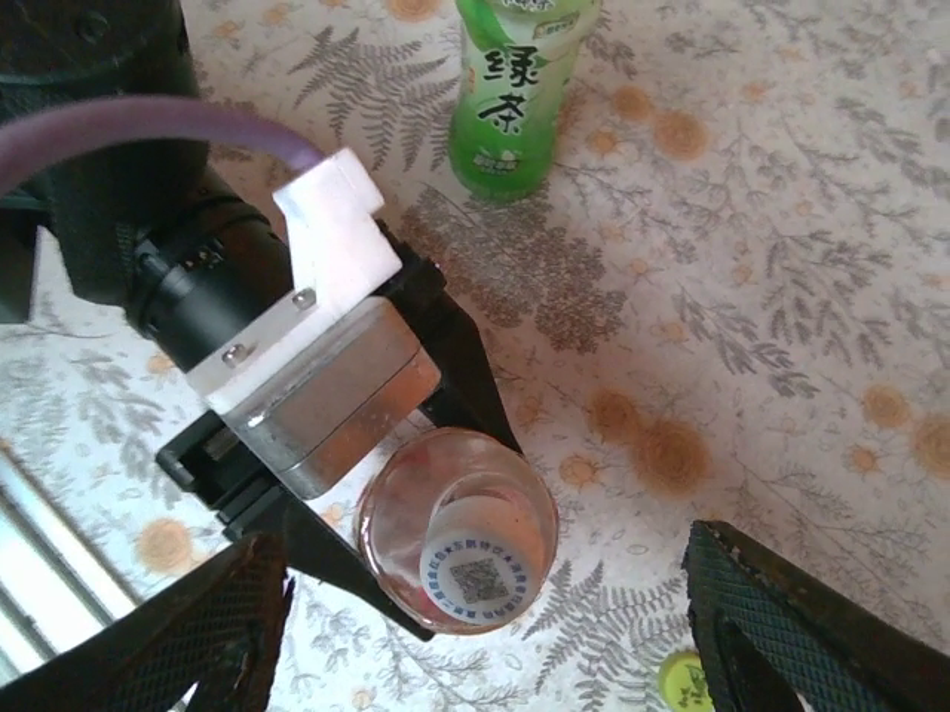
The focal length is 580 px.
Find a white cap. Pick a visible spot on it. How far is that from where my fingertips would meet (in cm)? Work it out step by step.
Where the fingertips would meet: pixel (489, 554), depth: about 9.6 cm
White cap: pixel (477, 564), depth: about 13.5 cm
Ahead = object depth - fingertip depth = 13.5 - 9.6 = 3.9 cm
Right of the fingertips: about -0.2 cm
Down from the fingertips: about 1.5 cm
Total distance = sqrt(ahead^2 + right^2 + down^2) = sqrt(3.9^2 + (-0.2)^2 + 1.5^2) = 4.2 cm
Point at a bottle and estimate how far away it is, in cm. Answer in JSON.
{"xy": [456, 518], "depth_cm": 13.6}
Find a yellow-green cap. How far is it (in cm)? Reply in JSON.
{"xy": [690, 689], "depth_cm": 30.1}
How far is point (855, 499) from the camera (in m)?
0.341
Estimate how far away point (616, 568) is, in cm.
32.5
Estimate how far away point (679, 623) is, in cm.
31.9
